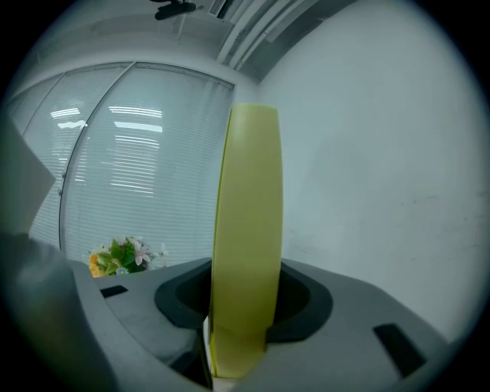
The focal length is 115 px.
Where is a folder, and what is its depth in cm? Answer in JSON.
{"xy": [249, 230], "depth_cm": 7.4}
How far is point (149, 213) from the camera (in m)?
0.543
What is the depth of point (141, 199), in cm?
52.7
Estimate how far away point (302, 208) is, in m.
0.542
